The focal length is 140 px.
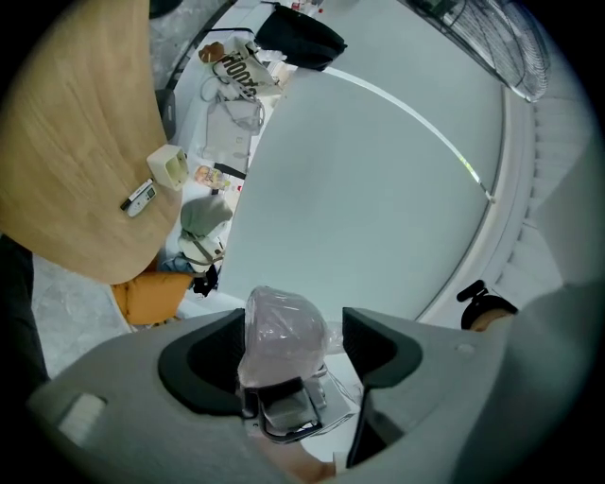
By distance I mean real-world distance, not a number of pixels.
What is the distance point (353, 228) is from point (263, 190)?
600 millimetres

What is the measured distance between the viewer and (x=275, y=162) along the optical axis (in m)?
0.76

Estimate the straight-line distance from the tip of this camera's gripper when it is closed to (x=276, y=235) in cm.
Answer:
79.7

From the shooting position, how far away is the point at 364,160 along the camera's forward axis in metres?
0.75

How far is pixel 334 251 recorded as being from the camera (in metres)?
0.92

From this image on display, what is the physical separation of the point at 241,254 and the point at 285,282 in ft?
1.19

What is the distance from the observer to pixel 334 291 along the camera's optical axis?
1.01m

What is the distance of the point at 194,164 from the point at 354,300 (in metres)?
1.39

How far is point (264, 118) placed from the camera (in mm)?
622

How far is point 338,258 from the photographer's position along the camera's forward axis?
93.1 cm

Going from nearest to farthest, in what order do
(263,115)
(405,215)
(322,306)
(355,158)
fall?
(263,115) < (355,158) < (405,215) < (322,306)

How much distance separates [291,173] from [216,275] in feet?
2.90

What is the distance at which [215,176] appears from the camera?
645 mm

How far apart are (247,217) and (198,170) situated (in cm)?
39.5

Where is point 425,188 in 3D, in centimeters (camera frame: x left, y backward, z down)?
(-88.2, -78.8, -35.8)

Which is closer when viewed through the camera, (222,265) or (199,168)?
(199,168)

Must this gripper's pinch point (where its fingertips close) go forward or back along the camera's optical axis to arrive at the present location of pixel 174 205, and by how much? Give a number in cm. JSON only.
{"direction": "forward", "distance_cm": 40.4}

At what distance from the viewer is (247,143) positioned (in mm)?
633

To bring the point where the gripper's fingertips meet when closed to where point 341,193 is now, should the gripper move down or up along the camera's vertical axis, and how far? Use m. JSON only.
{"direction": "up", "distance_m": 0.328}

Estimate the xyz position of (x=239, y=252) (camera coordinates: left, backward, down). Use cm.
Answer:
(41.6, -91.9, 9.3)

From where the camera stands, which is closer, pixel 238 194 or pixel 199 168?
pixel 199 168

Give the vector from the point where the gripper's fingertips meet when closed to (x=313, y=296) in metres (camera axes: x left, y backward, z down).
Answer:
(-0.084, -0.908, 0.375)

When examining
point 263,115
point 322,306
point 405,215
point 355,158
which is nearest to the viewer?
point 263,115

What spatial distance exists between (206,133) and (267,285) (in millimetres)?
1016

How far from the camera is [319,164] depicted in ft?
2.52

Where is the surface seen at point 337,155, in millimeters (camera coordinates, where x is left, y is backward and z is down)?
(-210, -750, -489)

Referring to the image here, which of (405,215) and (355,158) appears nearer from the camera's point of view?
(355,158)
